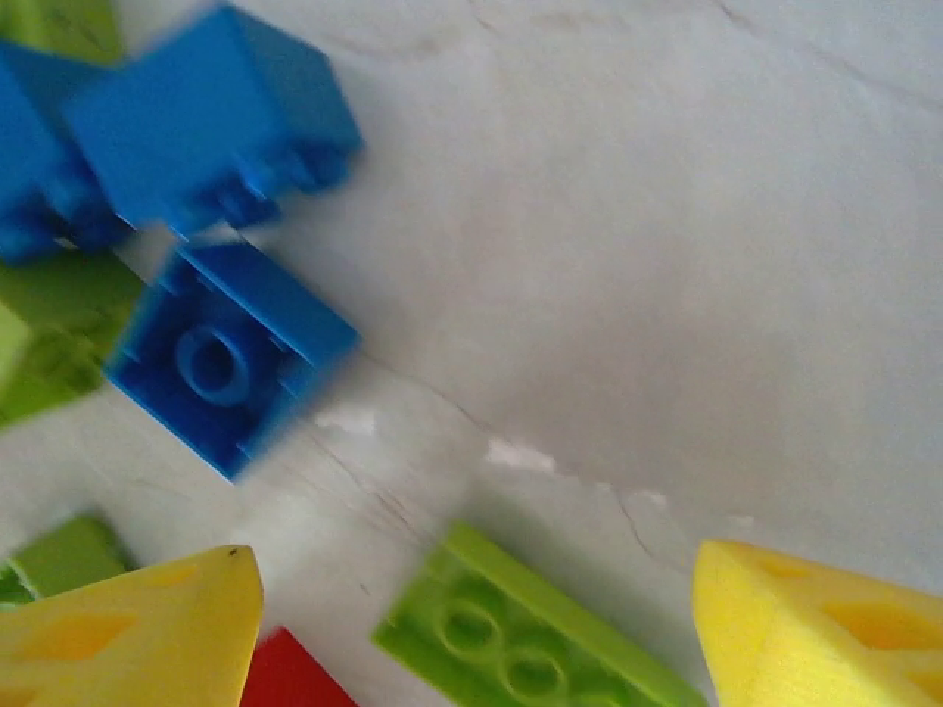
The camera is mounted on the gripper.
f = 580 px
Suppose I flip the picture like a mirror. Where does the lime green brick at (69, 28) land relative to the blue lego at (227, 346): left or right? right
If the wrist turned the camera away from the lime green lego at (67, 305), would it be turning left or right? right
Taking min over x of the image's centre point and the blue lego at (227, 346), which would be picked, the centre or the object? the object
